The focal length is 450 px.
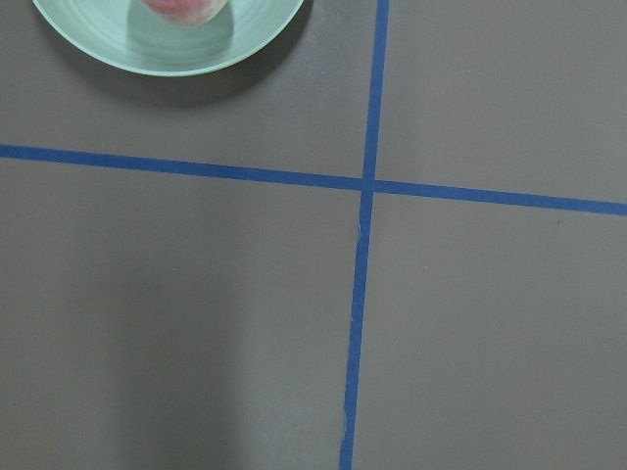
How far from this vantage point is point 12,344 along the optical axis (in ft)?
1.155

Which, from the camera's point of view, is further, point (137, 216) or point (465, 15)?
point (465, 15)

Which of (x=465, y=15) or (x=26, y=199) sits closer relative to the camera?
(x=26, y=199)

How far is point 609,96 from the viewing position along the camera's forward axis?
403mm

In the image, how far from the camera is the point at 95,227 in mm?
361

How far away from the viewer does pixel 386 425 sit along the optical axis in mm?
374

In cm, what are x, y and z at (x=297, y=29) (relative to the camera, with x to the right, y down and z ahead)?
(-1.4, -17.2, 38.1)

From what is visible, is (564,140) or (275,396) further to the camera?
(564,140)

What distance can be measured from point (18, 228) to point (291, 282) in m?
0.220

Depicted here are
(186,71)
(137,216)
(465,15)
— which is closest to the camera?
(186,71)

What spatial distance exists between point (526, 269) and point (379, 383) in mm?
160

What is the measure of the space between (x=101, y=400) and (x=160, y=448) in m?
0.060

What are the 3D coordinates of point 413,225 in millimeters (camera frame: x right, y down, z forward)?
(85, -7, 383)

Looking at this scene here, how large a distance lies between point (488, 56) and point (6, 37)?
1.316ft

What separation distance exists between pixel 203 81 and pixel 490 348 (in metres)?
0.329

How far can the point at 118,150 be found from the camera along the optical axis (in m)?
0.365

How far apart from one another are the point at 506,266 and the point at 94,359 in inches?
13.71

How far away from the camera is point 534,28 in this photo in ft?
1.310

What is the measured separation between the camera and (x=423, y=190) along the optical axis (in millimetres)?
385

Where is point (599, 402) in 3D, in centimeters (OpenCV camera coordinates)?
(24.8, 14.8, 39.1)

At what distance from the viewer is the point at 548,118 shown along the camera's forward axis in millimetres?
397

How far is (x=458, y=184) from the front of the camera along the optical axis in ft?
1.272

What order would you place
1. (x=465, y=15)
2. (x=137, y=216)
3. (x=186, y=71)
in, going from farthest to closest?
(x=465, y=15), (x=137, y=216), (x=186, y=71)
